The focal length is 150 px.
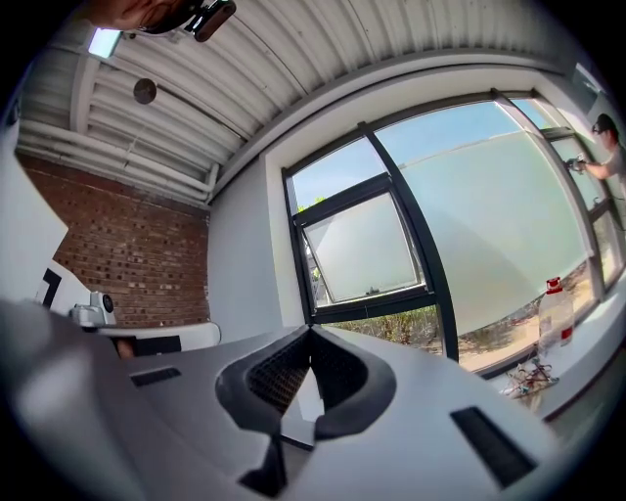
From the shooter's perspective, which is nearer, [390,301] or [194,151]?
[390,301]

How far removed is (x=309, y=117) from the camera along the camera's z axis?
1.06m

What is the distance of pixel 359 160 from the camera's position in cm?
117.9

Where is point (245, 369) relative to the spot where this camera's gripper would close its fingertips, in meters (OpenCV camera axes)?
(-0.023, 0.000, -0.054)

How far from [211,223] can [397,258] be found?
207.2 cm

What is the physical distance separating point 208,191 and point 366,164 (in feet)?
5.33

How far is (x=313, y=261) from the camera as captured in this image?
137.0cm

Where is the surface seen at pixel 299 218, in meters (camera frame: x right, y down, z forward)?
(-0.108, -0.286, 1.243)

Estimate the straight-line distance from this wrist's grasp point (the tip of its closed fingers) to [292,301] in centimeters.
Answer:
95.3

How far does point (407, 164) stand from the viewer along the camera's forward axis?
0.93 metres

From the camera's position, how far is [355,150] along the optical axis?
3.968 feet

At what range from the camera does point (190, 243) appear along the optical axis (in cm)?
141.6

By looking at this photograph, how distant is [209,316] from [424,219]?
210.8cm

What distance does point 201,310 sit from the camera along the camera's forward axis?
4.308 ft

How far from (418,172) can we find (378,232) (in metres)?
0.56

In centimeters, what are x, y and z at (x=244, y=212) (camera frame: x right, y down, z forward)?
(-62.5, -35.9, 125.8)

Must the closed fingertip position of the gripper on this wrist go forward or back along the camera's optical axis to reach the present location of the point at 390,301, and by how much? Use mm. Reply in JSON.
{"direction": "forward", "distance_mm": 708}

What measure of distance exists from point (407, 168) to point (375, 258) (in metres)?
0.76

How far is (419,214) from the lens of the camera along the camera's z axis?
0.78 metres

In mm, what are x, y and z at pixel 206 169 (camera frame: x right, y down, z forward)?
(-1296, -1012, 1453)

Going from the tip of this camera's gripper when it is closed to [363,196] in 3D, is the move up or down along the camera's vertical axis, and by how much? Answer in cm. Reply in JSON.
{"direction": "up", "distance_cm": 45.8}

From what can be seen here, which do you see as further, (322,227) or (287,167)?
(287,167)

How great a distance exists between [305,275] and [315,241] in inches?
13.90

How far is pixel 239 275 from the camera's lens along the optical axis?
1.15m

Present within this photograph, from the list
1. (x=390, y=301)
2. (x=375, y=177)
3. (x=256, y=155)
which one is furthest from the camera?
(x=256, y=155)

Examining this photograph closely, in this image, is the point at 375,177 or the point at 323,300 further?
the point at 323,300

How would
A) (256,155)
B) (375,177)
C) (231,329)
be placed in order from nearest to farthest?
1. (375,177)
2. (231,329)
3. (256,155)
